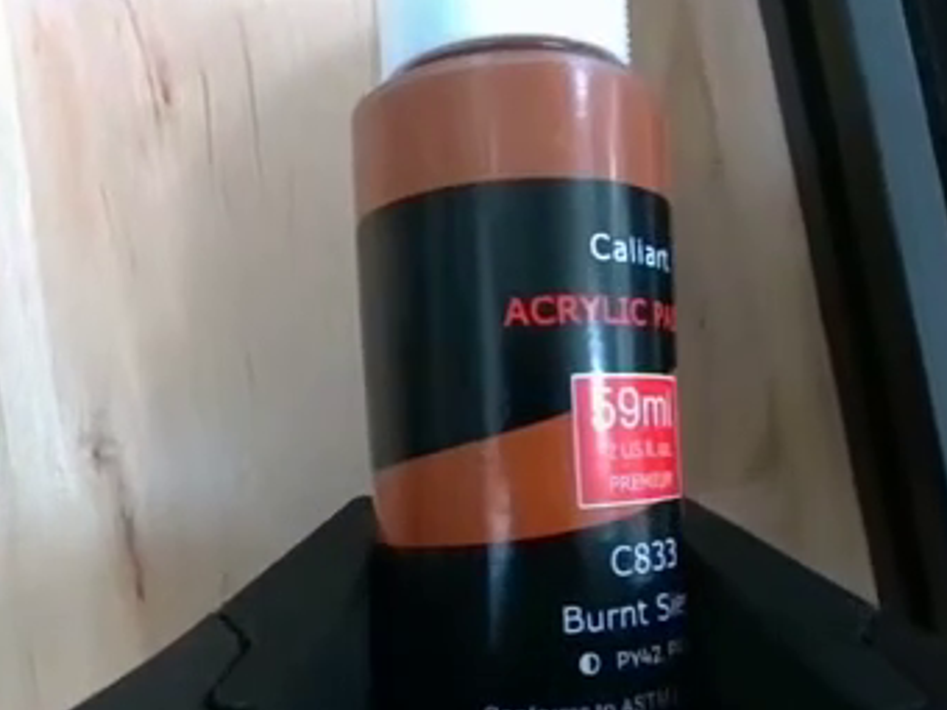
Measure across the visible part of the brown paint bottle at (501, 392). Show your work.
Actual size ≈ 3.1 cm
Endpoints: (369, 397), (675, 387)
Size in pixels = √((675 − 369)² + (397 − 387)²) = 306 px
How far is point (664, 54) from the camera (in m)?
0.120
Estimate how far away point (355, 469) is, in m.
0.115
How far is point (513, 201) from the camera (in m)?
0.085
